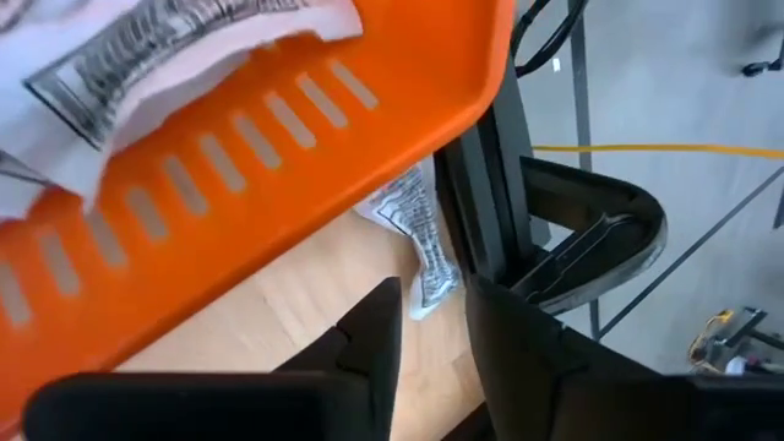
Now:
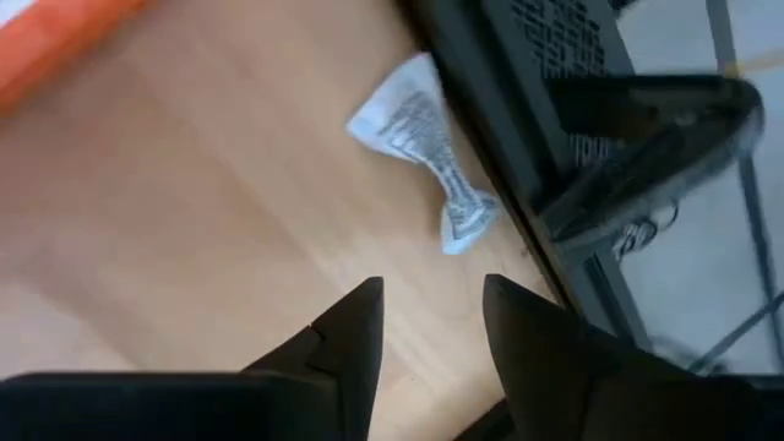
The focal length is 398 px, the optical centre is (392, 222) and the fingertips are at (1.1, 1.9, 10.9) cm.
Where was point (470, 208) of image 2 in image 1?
[441, 280]
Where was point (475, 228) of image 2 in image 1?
[441, 298]
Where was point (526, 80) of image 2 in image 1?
[508, 166]
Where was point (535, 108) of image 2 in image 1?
[511, 194]
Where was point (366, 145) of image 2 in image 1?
[359, 211]
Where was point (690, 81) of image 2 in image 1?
[615, 186]
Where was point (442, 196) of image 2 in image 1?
[416, 268]
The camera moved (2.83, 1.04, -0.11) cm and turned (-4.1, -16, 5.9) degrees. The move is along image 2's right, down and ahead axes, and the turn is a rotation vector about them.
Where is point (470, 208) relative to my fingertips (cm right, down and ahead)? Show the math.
Same point in image 1: (441, 280)
Lens distortion: small
Corrected for the turn = (441, 280) rotated by (4.1, 16, -5.9) degrees = (565, 243)
Shift in x = 565 - 470 = 95 px
Pixels from centre = 565 - 392 = 173 px
Depth = (focal length * move right - pixels from centre * move ahead) / shift = (398 * 2.83 - 173 * (-0.11)) / 95 = (1126.34 - (-19.03)) / 95 = 1145.37 / 95 = 12.1 cm
Right of the camera = (x - centre x) * depth / focal length = (470 - 392) * 12.1 / 398 = 2.4 cm
Down from the camera = (y - centre y) * depth / focal length = (208 - 222) * 12.1 / 398 = -0.4 cm
From the fingertips = (right, down, depth) - fingertips = (2.4, -0.4, 12.1) - (1.1, 1.9, 10.9) = (1.3, -2.3, 1.2) cm
Would closing now pinch that exact spot? no
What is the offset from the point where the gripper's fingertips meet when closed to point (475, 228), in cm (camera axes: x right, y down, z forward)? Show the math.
Same point in image 1: (441, 298)
Lens distortion: small
Corrected for the turn = (441, 298) rotated by (4.1, 16, -5.9) degrees = (567, 262)
Shift in x = 567 - 475 = 92 px
Pixels from centre = 567 - 392 = 175 px
Depth = (focal length * move right - pixels from centre * move ahead) / shift = (398 * 2.83 - 175 * (-0.11)) / 92 = (1126.34 - (-19.25)) / 92 = 1145.59 / 92 = 12.5 cm
Right of the camera = (x - centre x) * depth / focal length = (475 - 392) * 12.5 / 398 = 2.6 cm
Down from the camera = (y - centre y) * depth / focal length = (228 - 222) * 12.5 / 398 = 0.2 cm
From the fingertips = (right, down, depth) - fingertips = (2.6, 0.2, 12.5) - (1.1, 1.9, 10.9) = (1.5, -1.7, 1.6) cm
Would closing now pinch that exact spot? no
